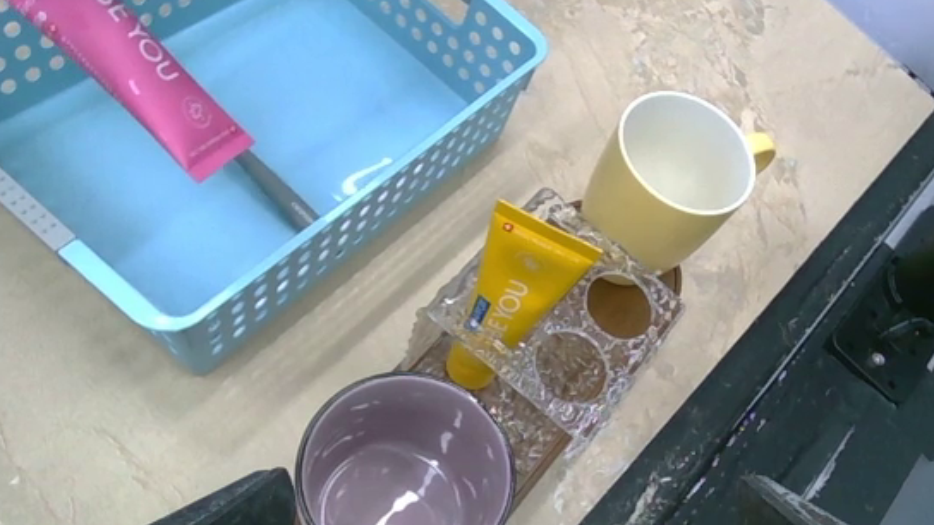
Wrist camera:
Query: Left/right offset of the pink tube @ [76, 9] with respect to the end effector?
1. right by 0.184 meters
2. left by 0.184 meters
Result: 2. left by 0.184 meters
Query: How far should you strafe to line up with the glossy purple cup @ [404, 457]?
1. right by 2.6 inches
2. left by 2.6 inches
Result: 2. left by 2.6 inches
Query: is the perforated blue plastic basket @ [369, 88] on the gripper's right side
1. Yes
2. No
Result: 2. No
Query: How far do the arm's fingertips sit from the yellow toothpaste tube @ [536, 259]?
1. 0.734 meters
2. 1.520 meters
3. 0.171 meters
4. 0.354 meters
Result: 3. 0.171 meters
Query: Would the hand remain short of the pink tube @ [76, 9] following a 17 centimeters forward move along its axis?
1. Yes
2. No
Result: 1. Yes
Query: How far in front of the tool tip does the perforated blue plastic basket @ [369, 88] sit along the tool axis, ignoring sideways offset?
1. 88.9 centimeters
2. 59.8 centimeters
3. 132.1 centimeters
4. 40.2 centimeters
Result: 4. 40.2 centimeters
